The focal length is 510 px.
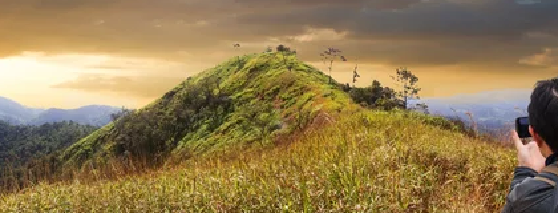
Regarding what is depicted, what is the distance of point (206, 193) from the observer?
8.14 metres

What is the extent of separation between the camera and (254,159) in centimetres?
1195

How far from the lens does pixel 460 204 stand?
7613mm

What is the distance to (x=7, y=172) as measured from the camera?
43.1 ft

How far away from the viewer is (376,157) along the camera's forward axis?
9329mm

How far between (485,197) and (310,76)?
38.9 metres

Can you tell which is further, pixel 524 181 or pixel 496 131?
pixel 496 131

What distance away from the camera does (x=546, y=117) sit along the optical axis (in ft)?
9.08

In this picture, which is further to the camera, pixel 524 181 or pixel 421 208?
pixel 421 208

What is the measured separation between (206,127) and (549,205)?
168 ft

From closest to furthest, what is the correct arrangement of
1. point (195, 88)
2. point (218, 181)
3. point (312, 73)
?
point (218, 181), point (312, 73), point (195, 88)

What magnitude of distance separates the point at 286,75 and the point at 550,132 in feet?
158

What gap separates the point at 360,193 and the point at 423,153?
425cm

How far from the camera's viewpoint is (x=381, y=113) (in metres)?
21.0

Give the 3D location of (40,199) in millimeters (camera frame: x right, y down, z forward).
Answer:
(-4581, 1771, 9868)

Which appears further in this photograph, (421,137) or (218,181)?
(421,137)

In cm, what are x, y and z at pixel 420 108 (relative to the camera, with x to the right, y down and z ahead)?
(871, 12, 3168)

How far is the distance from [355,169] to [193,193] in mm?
2643

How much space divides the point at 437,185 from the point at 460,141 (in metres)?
5.93

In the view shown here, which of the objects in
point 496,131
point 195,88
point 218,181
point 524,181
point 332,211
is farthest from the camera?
point 195,88

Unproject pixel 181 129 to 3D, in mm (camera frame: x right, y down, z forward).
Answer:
(-10913, 2587, 57274)

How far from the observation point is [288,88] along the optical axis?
44668 millimetres

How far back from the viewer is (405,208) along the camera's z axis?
655cm
